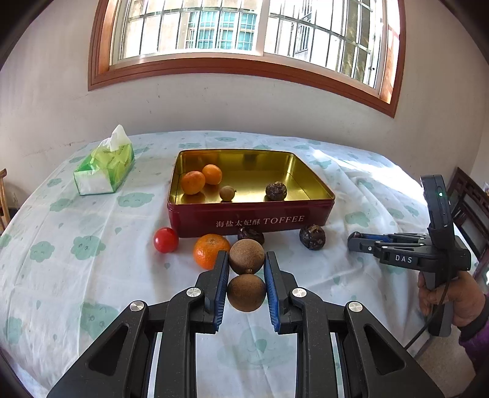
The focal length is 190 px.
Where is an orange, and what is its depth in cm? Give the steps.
Location: (207, 246)
Endpoints: (196, 262), (222, 236)
Size in pixels = √((222 - 196)² + (262 - 236)²) = 37 px
True size ≈ 4.0 cm
Distance = focal length · true size / size in pixels = 190 · 4.0 / 37 = 20.5 cm
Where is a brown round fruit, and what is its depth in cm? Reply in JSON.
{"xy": [247, 290], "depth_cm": 9.5}
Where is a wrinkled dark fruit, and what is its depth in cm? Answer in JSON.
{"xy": [311, 235], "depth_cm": 23.1}
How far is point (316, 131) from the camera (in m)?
0.77
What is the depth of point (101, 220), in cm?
23.1
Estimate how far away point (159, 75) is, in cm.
54.3
